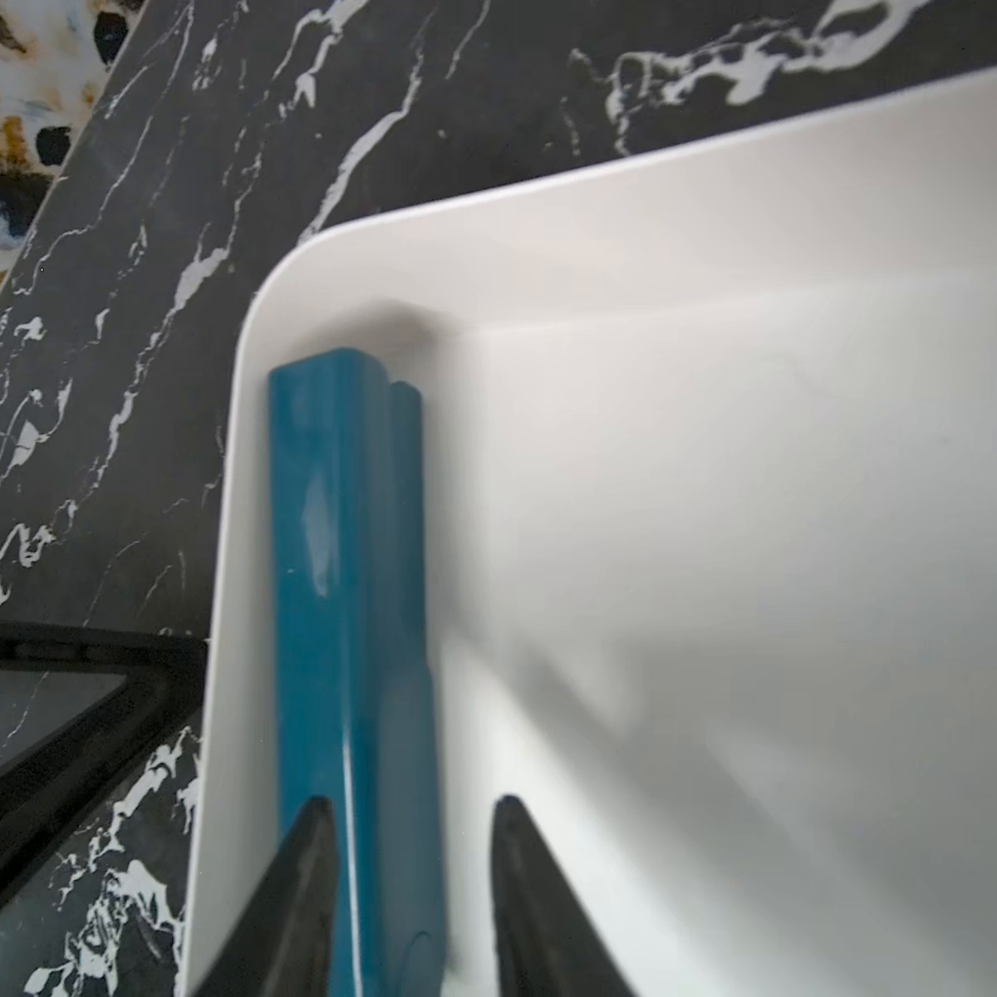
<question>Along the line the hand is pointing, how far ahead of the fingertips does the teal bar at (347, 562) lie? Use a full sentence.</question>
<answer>The fingertips would come level with the teal bar at (347, 562) after a forward move of 38 mm.</answer>
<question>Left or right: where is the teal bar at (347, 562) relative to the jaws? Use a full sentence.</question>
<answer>Relative to the end effector, the teal bar at (347, 562) falls on the left.</answer>
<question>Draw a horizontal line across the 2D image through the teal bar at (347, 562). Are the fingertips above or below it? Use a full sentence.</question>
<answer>In the 2D image, the fingertips are below the teal bar at (347, 562).</answer>
